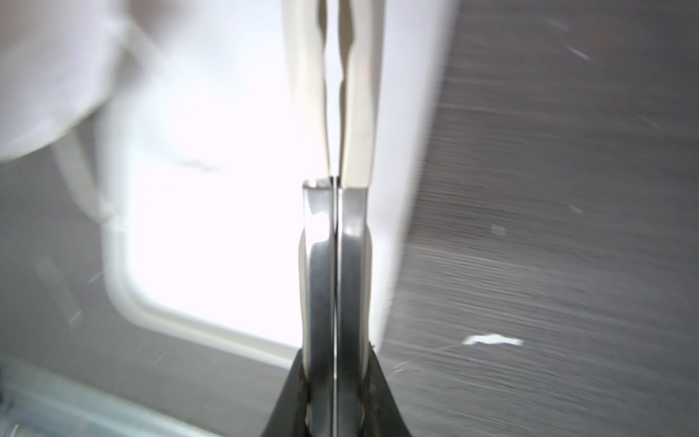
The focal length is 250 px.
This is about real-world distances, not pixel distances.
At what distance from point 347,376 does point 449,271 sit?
12.4cm

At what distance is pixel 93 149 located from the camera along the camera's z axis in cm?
20.0

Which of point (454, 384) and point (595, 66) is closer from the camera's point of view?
point (595, 66)

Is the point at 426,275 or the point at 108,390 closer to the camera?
the point at 426,275

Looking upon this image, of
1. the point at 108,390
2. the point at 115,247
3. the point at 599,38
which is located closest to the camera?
the point at 599,38

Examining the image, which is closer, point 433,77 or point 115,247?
point 433,77

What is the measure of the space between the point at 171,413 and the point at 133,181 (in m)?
0.21

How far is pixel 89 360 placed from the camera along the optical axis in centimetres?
24.6

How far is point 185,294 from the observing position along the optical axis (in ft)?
0.68

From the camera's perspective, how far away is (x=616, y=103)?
0.13 m

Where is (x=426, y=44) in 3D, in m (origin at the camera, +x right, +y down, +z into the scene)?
(0.054, -0.097, 0.143)

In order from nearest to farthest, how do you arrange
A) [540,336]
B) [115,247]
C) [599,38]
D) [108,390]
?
[599,38] < [540,336] < [115,247] < [108,390]

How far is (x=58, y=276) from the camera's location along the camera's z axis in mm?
234

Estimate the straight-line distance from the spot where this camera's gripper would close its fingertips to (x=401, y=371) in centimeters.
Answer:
11.8

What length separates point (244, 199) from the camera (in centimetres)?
18.1

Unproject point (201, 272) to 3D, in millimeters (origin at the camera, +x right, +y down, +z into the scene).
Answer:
(-107, 39, 199)

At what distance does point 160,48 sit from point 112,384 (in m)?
0.29

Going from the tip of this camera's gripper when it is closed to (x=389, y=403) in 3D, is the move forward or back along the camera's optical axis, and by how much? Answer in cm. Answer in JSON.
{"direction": "back", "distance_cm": 3.5}

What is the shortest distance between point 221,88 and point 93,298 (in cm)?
22.2

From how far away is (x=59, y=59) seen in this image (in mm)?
189

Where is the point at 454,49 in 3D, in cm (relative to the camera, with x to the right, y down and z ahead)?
(7.1, -9.4, 14.3)

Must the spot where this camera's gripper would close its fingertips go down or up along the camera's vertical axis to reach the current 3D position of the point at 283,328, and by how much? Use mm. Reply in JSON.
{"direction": "down", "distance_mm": 29}

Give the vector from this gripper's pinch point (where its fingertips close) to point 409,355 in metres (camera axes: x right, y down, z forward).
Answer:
(0.057, 0.043, 0.086)

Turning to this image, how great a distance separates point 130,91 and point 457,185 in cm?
24.0

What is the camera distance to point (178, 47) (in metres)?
0.17

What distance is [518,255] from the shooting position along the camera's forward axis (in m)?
0.16

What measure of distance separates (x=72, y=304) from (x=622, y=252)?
440mm
